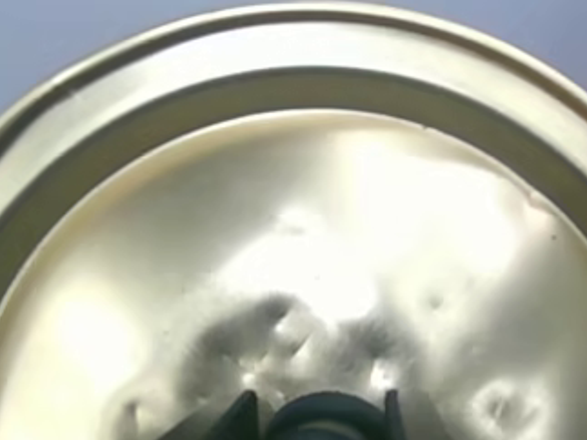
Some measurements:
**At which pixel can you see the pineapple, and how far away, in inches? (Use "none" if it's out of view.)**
none

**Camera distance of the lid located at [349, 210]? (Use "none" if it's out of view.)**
About 5.9 inches.

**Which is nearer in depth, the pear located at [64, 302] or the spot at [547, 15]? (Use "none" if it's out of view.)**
none

